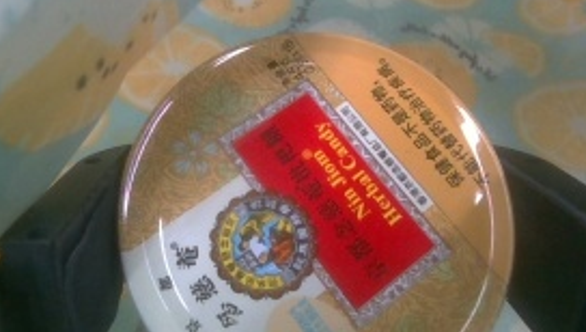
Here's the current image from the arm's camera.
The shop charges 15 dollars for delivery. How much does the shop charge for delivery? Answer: 15 dollars.
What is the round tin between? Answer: The round tin is between the two dark gripper fingers.
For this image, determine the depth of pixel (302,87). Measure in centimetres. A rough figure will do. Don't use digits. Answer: eight centimetres
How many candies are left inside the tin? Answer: I can't tell from the photo.
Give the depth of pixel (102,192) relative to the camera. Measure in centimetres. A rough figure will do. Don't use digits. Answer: seven centimetres
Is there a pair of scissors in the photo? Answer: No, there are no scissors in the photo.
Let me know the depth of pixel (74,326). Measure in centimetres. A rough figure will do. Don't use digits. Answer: six centimetres
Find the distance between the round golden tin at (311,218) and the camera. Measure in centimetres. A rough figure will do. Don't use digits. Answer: seven centimetres
